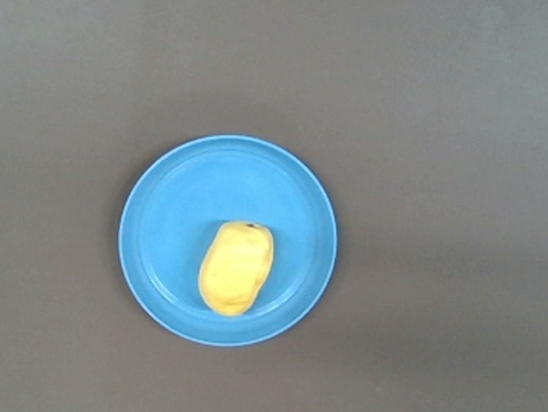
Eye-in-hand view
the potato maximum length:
88 mm
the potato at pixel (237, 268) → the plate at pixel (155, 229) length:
89 mm
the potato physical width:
58 mm
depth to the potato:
518 mm
